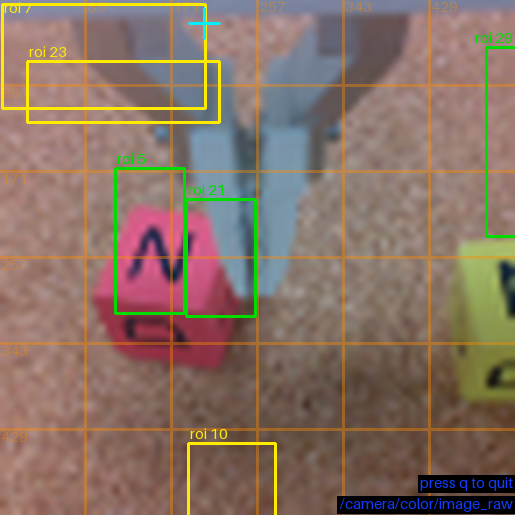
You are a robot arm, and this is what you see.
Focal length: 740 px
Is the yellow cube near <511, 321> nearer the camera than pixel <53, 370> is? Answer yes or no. yes
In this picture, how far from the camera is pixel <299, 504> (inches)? 8.3 in
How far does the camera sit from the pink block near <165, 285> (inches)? 8.4 in
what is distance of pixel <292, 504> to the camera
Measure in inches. 8.3 in
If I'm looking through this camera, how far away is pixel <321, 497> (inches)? 8.3 in
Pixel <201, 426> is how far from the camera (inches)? 8.9 in
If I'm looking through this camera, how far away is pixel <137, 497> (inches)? 8.5 in
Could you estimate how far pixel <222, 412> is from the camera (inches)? 9.0 in
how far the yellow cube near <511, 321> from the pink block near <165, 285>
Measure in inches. 3.8 in
